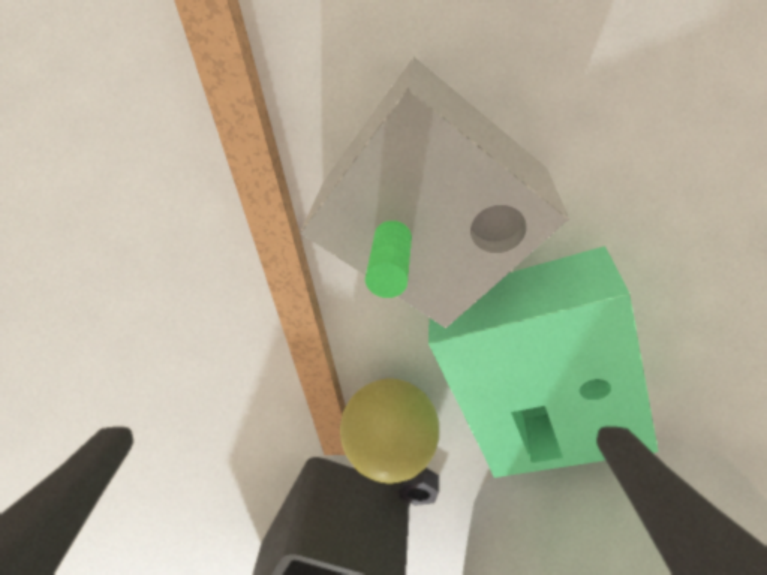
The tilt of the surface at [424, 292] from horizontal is 0 degrees.
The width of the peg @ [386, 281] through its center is 0.014 metres.
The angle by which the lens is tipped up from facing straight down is 36 degrees.
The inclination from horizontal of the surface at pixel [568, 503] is 80 degrees.
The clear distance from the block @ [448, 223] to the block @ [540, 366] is 0.013 metres.
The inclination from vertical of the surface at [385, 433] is 42 degrees.
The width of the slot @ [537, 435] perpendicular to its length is 0.017 metres.
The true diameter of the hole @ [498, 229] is 0.020 metres.
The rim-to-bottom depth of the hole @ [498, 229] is 0.009 metres.
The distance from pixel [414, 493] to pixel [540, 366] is 0.173 metres.
